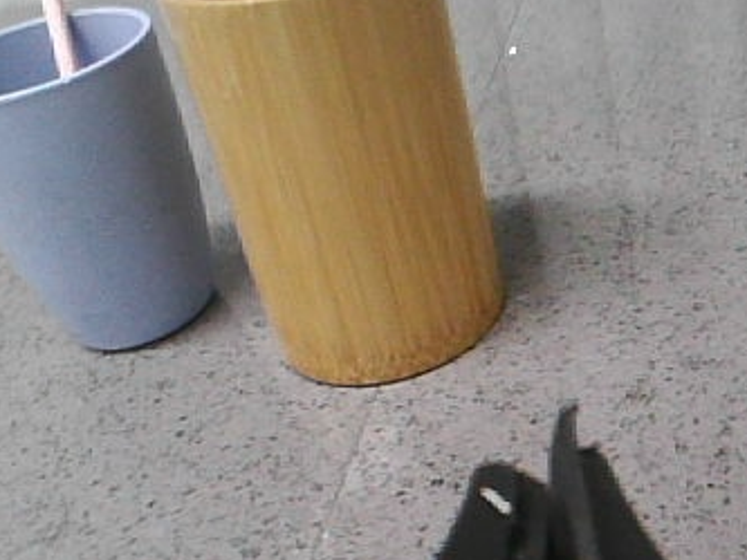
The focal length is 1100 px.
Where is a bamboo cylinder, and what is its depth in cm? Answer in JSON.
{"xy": [308, 23], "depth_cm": 29.6}
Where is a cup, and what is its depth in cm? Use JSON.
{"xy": [72, 166], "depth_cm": 35.1}
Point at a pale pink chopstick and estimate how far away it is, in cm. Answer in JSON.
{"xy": [59, 43], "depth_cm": 39.1}
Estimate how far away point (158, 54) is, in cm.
37.3
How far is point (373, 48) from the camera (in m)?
0.304
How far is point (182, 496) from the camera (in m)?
0.328
